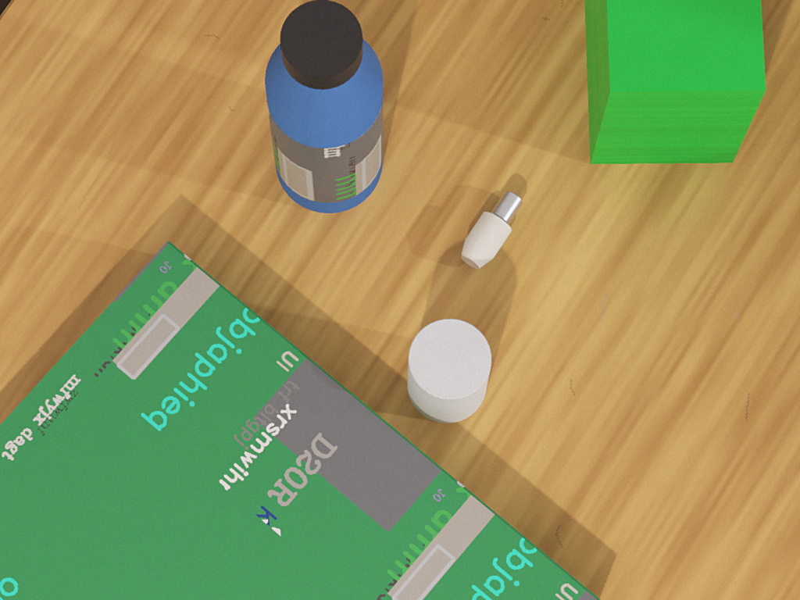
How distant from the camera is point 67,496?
935 mm

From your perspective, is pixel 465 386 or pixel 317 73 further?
pixel 465 386

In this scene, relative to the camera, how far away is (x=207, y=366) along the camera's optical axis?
949 millimetres

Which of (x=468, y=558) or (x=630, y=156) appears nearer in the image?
(x=468, y=558)

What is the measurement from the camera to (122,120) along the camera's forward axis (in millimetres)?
1004

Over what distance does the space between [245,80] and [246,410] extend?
5.96 inches

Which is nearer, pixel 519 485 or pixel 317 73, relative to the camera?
pixel 317 73

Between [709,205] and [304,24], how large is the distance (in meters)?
0.220

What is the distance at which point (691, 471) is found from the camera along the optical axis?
96.7 centimetres

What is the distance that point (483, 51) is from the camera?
1.014 meters

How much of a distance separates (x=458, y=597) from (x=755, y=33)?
0.247 metres

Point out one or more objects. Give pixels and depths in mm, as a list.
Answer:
- bottle [325, 108]: 885 mm
- cylinder [448, 370]: 931 mm

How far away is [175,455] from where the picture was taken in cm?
93.9

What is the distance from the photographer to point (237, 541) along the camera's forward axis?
3.053 feet

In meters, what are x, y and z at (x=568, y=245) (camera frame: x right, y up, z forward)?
(0.070, 0.023, 0.992)

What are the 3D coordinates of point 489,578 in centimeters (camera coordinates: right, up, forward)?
(3.5, -10.8, 92.8)

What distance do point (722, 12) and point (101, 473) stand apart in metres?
0.302

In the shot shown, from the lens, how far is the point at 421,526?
3.060ft
